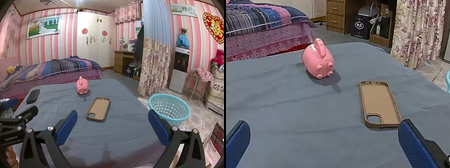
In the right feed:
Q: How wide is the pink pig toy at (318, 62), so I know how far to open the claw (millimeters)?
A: 76 millimeters or so.
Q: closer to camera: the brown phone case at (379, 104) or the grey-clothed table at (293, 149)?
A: That's the grey-clothed table.
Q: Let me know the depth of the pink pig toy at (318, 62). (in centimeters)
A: The camera is 44 centimeters from the pink pig toy at (318, 62).
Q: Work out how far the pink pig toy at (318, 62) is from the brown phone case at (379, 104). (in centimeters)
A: Looks like 18 centimeters.
